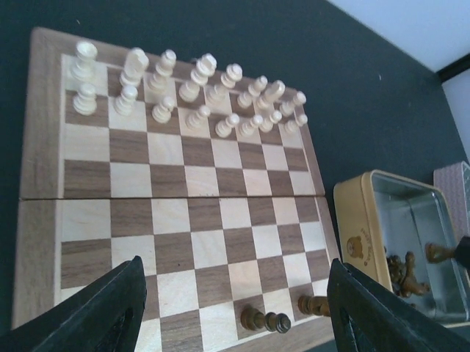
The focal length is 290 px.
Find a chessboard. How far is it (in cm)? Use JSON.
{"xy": [224, 216], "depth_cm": 25.9}
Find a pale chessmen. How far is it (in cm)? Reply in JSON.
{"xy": [165, 65], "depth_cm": 23.9}
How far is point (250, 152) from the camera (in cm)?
29.9
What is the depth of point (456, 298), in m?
0.40
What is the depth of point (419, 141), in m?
0.58
